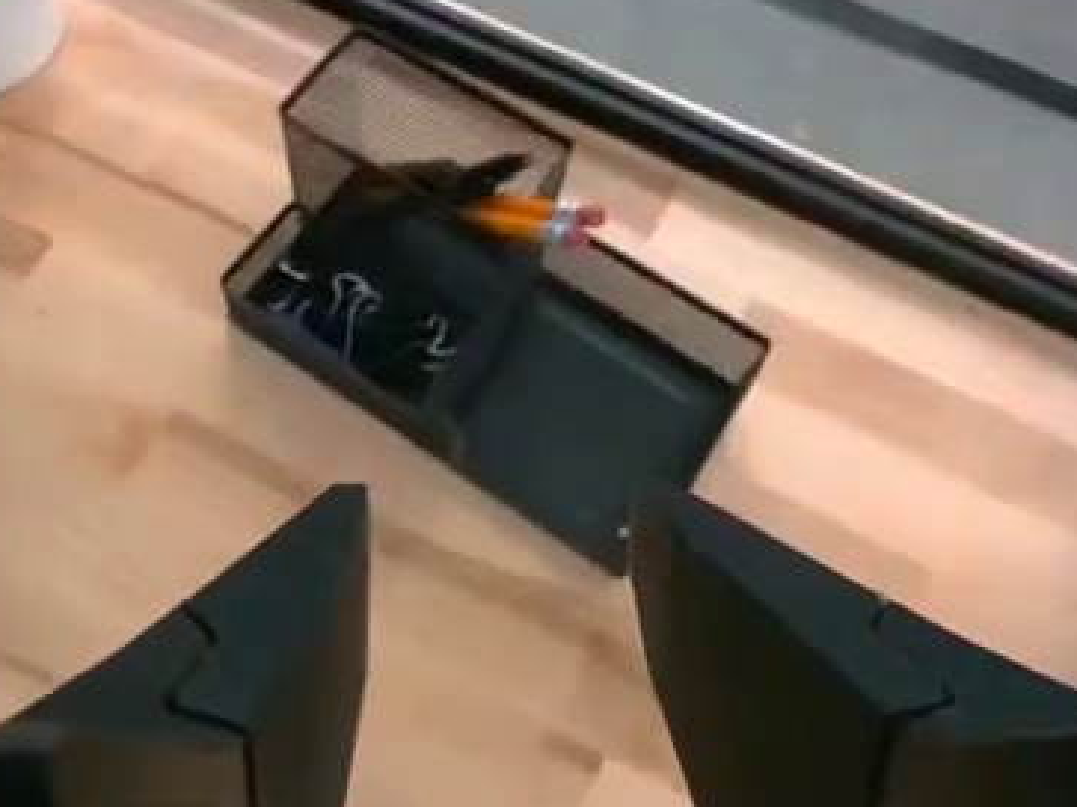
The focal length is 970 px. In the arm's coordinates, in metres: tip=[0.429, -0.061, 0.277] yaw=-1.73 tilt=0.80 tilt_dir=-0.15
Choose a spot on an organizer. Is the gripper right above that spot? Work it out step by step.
Organizer: pixel (488, 327)
Spot straight below the gripper: (467, 735)
Error right in the picture: about 0.010 m
Error up in the picture: about 0.162 m
Picture right, in the arm's axes = (cos(yaw), sin(yaw)) = (cos(-1.73), sin(-1.73)) = (-0.159, -0.987)
Picture up, in the arm's axes = (-sin(yaw), cos(yaw)) = (0.987, -0.159)
Move = error right * picture right + error up * picture up = 0.010 * (-0.159, -0.987) + 0.162 * (0.987, -0.159) = (0.158, -0.036) m
Goal = tip + move = (0.429, -0.061) + (0.158, -0.036) = (0.587, -0.097) m
Length of the move = sqrt(0.158^2 + (-0.036)^2) = 0.162 m
Lined up (within 0.02 m)? 0.162 >= 0.02, so no
